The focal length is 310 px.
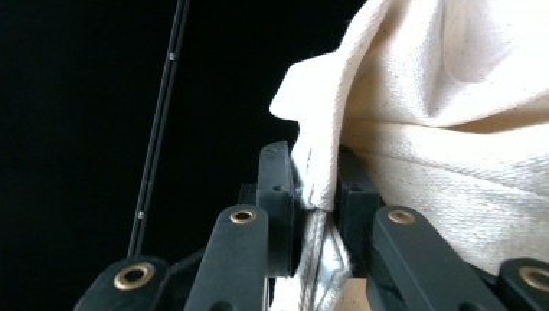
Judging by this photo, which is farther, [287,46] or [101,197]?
[287,46]

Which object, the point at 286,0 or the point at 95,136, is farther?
the point at 286,0

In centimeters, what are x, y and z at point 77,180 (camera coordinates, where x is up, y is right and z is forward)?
(-8.3, -64.9, 103.4)

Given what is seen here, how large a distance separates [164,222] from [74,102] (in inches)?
19.62

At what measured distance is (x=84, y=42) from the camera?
1020 mm

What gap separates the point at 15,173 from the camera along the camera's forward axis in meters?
0.981

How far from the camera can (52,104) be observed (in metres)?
1.002

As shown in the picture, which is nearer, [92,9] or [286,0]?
[92,9]

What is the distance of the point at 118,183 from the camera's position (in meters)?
1.071

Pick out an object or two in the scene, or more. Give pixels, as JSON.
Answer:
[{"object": "cream fabric", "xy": [433, 120]}]

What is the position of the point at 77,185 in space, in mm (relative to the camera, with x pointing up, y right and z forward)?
(-97, -649, 1035)

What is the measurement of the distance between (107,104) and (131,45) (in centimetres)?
21.9

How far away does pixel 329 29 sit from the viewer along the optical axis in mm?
1310

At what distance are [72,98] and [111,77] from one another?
0.456 feet

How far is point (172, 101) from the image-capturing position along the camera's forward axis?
111.3 cm

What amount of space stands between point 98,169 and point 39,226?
9.80 inches

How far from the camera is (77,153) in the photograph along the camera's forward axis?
1032 mm

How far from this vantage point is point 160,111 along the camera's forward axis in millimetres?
1099
